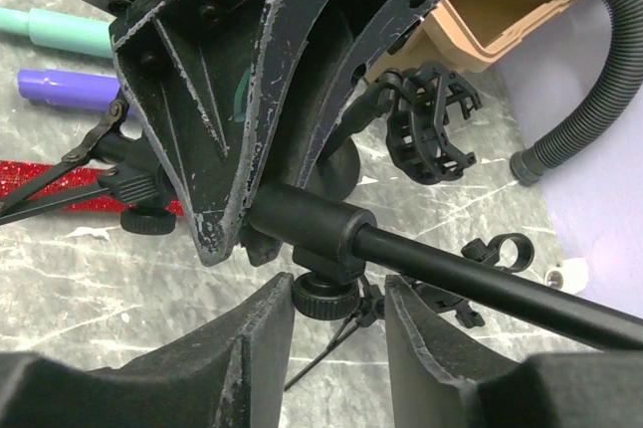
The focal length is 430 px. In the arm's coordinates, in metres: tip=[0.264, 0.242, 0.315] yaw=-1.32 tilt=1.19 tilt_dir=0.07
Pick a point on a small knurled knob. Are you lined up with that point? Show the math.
Small knurled knob: at (326, 301)
Going straight down, the gripper lands at: (337, 284)
Offset right in the picture ≈ -0.007 m
Offset up in the picture ≈ -0.007 m
Picture right, in the arm's axes = (cos(yaw), sin(yaw)) = (cos(-1.32), sin(-1.32)) = (0.248, -0.969)
Picture up, in the arm's axes = (-sin(yaw), cos(yaw)) = (0.969, 0.248)
Move = offset right × picture right + offset up × picture up = -0.007 × (0.248, -0.969) + (-0.007) × (0.969, 0.248) = (-0.009, 0.005) m
Target = tip + move = (0.264, 0.242) + (-0.009, 0.005) = (0.255, 0.247) m
Distance to move = √((-0.009)² + 0.005²) = 0.010 m
Lined up (within 0.02 m)? 0.010 < 0.02, so yes
